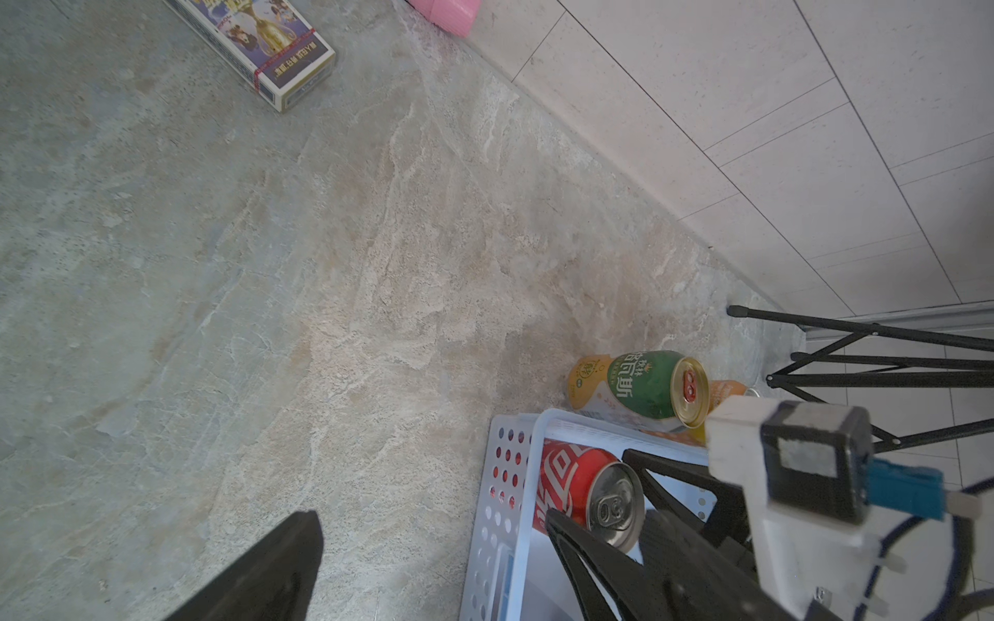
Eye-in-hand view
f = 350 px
How much further along its pointing direction must the tool tip go to reach the level of the red can located at (588,486)? 0.085m
How far across, left or right, is the red can located at (588,486) from the jaws? 0.065m to the right
